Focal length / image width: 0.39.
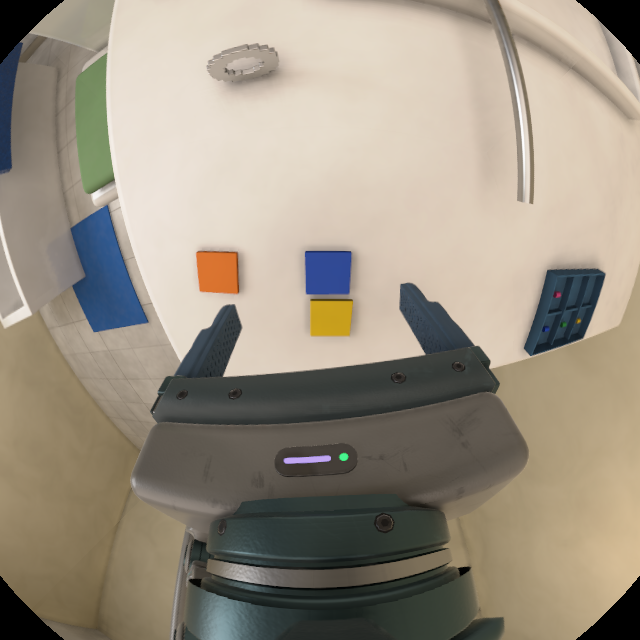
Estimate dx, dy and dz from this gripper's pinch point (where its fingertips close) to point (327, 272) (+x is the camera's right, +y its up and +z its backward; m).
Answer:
(0.008, 0.036, -0.070)

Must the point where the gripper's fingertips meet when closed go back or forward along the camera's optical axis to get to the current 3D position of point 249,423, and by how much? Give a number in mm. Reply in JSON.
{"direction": "back", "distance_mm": 100}

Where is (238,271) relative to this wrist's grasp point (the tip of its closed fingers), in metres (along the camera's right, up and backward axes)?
(-0.080, 0.039, -0.071)

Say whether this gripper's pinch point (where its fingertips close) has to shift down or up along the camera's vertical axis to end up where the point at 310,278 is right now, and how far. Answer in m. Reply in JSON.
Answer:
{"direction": "up", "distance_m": 0.031}

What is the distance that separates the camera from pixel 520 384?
0.96 meters

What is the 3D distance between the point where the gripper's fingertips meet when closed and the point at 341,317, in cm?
10.0

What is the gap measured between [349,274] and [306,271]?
4.2 centimetres

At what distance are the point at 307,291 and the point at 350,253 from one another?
0.186 ft

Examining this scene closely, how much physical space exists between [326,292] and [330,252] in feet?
0.14

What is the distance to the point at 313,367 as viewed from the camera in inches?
11.97

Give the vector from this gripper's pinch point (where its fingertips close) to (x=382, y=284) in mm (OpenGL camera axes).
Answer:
(66, 27, -84)

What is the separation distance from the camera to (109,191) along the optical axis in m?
0.51

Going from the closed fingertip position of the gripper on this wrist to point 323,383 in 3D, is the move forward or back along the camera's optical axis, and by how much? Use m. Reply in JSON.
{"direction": "back", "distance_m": 0.091}

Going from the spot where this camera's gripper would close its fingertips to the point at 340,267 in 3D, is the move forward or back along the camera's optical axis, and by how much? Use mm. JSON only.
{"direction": "forward", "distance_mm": 68}

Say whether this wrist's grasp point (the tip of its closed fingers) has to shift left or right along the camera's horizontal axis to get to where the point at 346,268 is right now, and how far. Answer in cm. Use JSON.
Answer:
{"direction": "right", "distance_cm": 2.7}

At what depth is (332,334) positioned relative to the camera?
0.890ft

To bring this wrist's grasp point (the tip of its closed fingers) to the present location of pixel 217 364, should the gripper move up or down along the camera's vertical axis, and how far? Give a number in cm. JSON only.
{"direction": "down", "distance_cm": 3.3}

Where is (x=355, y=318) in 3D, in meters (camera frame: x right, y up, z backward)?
(0.039, 0.002, -0.268)

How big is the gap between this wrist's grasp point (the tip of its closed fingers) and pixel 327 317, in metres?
0.10

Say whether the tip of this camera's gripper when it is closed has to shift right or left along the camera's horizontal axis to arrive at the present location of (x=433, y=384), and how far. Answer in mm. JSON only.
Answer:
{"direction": "right", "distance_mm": 34}
